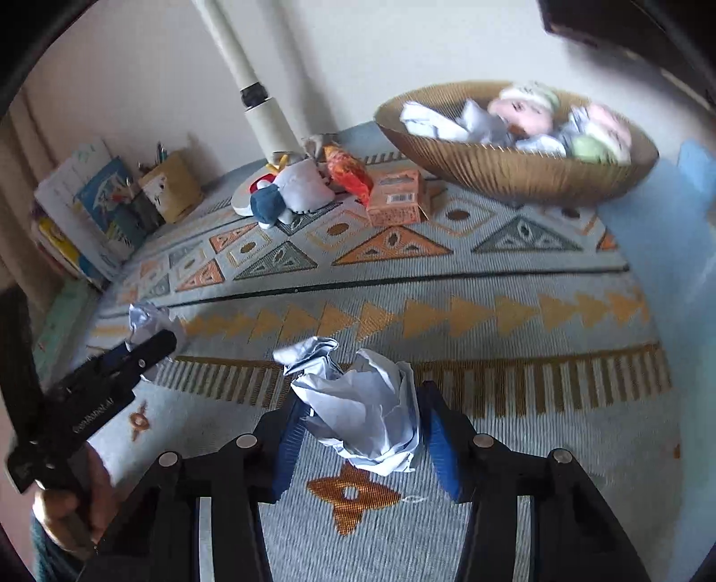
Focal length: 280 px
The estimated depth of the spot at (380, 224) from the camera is 8.2 inches.
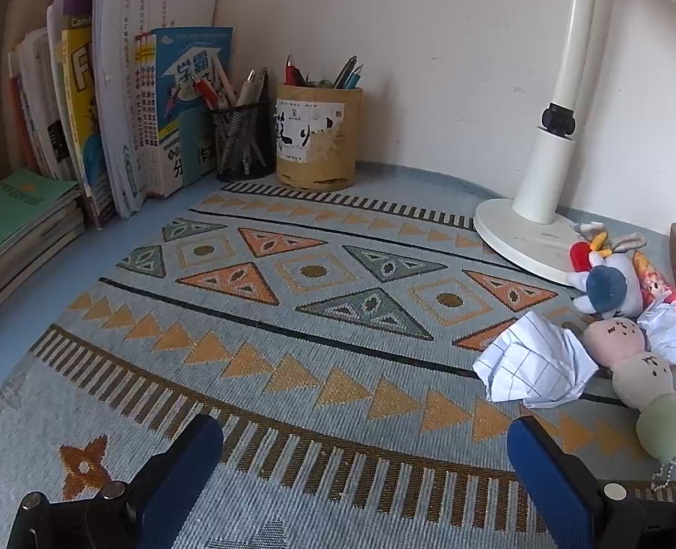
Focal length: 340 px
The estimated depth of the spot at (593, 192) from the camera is 13.5 inches.
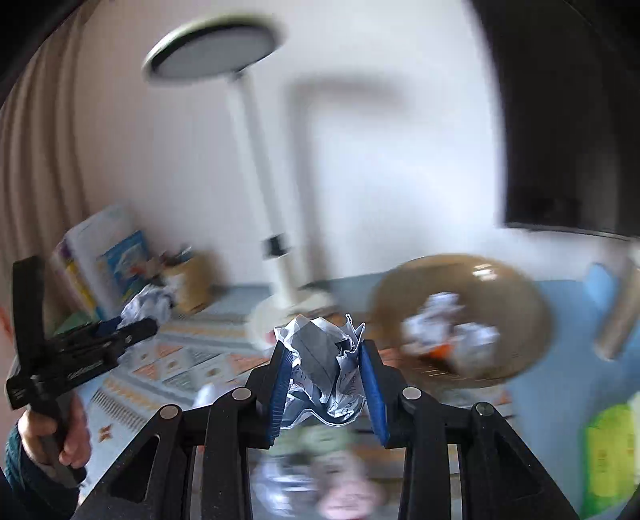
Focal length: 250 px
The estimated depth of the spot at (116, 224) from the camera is 17.7 inches.
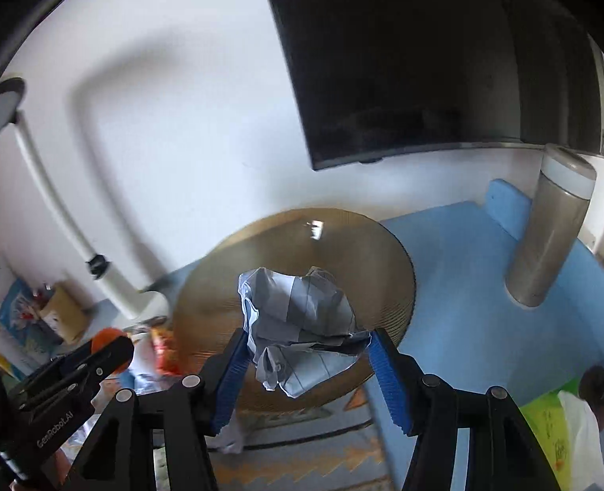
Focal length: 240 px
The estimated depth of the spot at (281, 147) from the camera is 12.2 inches.
